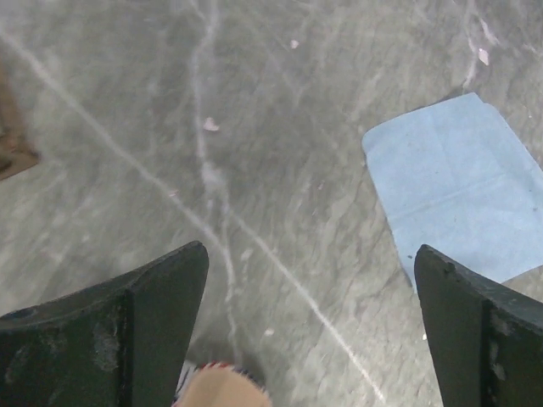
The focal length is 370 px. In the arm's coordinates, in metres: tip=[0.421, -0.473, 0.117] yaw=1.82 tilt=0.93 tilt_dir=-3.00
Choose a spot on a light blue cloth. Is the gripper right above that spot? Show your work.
Light blue cloth: at (473, 203)
Where the gripper would land: (293, 236)
Offset right in the picture ≈ 0.127 m
Offset up in the picture ≈ 0.024 m
Picture right, in the arm's axes = (cos(yaw), sin(yaw)) = (cos(1.82), sin(1.82)) = (-0.247, 0.969)
Picture up, in the arm's axes = (-sin(yaw), cos(yaw)) = (-0.969, -0.247)
Move = offset right × picture right + offset up × picture up = 0.127 × (-0.247, 0.969) + 0.024 × (-0.969, -0.247) = (-0.055, 0.117) m
New position = tip + move = (0.421, -0.473) + (-0.055, 0.117) = (0.366, -0.356) m
Distance to move = √((-0.055)² + 0.117²) = 0.129 m
Lined up (within 0.02 m)? 0.129 ≥ 0.02, so no
